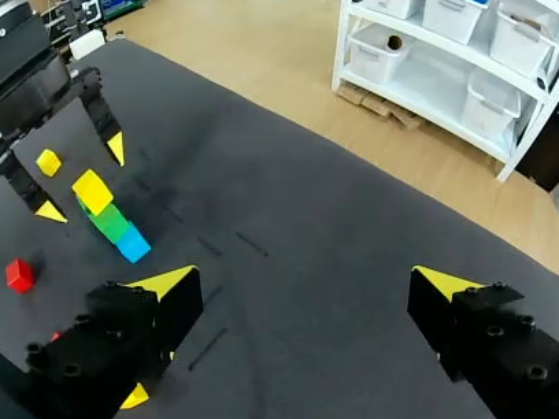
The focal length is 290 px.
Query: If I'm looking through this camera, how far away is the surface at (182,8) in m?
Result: Estimated at 2.41 meters.
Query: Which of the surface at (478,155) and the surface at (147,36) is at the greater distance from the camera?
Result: The more distant is the surface at (147,36).
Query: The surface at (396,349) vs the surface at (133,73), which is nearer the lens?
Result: Looks like the surface at (396,349).
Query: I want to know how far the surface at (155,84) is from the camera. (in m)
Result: Approximately 0.49 meters.
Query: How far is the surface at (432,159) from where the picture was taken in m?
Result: It's roughly 1.26 meters from the lens.
